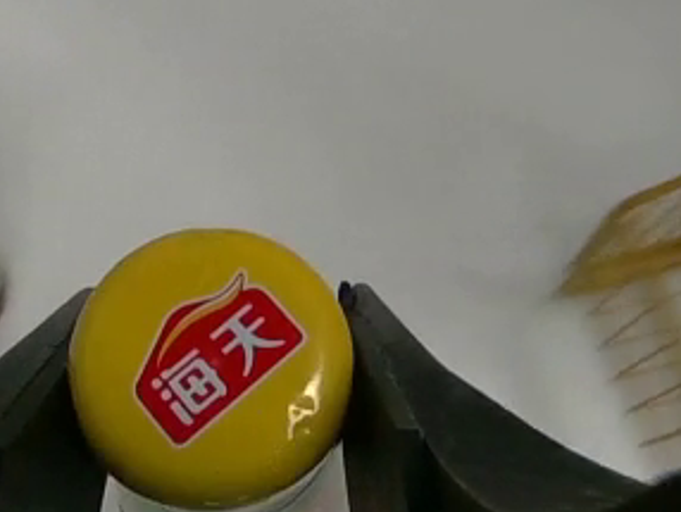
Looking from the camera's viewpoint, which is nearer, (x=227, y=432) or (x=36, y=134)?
(x=227, y=432)

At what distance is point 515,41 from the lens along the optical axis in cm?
46.9

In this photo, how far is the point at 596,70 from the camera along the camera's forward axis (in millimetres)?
464

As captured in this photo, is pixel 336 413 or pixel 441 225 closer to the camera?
pixel 336 413

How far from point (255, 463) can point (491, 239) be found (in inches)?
13.59

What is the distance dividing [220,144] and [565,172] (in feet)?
0.538

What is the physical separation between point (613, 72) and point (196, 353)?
399 millimetres

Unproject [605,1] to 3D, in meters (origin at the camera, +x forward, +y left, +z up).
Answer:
(0.476, -0.133, 0.128)

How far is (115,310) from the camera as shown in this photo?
110 millimetres

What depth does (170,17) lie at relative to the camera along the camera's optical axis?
1.557 ft

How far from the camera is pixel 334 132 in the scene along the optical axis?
455 mm

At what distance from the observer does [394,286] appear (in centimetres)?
43.2

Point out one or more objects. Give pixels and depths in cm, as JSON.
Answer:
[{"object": "red-brown sauce bottle", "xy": [210, 372], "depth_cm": 10.6}]

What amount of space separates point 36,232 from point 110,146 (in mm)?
55

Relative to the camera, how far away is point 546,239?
438mm

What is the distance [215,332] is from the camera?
108 mm

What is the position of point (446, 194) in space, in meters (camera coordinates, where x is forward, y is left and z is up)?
(0.445, -0.049, 0.029)
